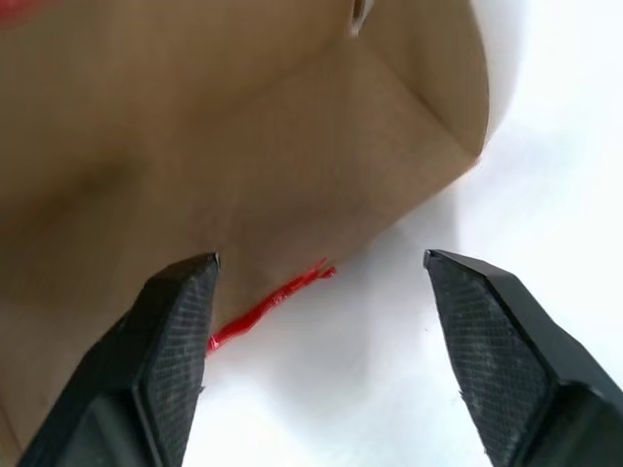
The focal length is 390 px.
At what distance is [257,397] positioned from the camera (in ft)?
0.35

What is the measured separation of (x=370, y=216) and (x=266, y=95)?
5.6 cm

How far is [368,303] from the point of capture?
112mm

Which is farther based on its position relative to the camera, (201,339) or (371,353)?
(371,353)

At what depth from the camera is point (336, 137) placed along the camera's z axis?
12.4 cm

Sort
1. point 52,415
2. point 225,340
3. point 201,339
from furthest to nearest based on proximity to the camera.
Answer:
1. point 225,340
2. point 201,339
3. point 52,415

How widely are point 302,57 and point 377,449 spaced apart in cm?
12.6

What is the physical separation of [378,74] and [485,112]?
3.8cm

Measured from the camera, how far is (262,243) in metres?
0.12

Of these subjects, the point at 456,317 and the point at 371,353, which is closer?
the point at 456,317

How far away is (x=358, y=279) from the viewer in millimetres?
114

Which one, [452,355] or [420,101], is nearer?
[452,355]

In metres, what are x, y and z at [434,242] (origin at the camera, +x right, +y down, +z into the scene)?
(0.041, 0.004, 0.117)

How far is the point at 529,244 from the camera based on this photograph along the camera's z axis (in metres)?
0.12

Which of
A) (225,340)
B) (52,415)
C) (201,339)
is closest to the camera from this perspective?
(52,415)

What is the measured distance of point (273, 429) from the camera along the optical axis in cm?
10.7

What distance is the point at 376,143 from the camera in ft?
0.40

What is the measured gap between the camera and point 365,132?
0.12 meters

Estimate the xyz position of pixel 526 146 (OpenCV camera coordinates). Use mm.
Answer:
(74, -27, 123)

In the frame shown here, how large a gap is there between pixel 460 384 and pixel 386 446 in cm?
3.5

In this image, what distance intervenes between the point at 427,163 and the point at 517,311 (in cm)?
6.3

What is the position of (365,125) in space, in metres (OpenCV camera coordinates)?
(0.021, -0.034, 0.124)
